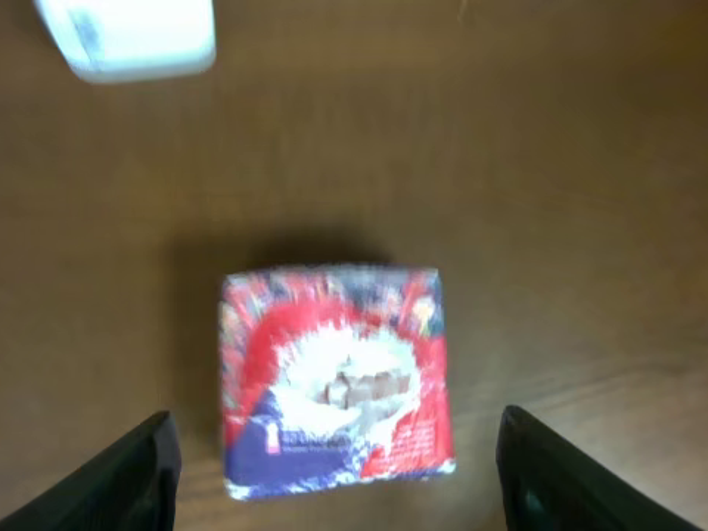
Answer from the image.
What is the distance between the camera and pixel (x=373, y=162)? ~13.4 in
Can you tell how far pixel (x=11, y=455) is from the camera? ~10.5 in
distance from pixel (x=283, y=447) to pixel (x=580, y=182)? ~11.9 in
